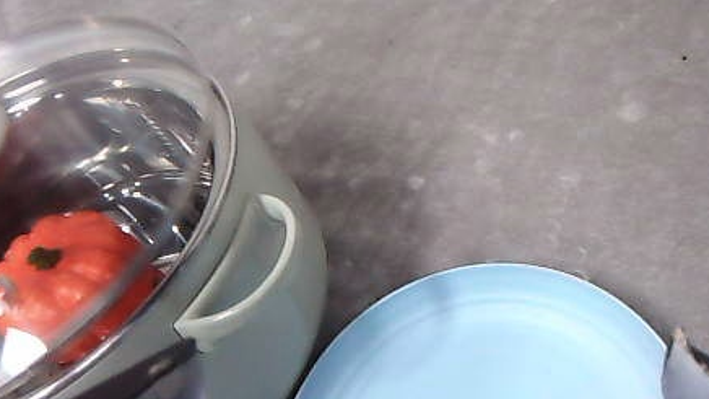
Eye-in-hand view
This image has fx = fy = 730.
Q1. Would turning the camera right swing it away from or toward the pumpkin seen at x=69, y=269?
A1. away from

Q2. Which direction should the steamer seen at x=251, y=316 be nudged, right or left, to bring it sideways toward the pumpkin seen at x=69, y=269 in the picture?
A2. left

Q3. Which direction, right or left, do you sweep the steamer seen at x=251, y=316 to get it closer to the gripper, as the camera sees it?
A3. right

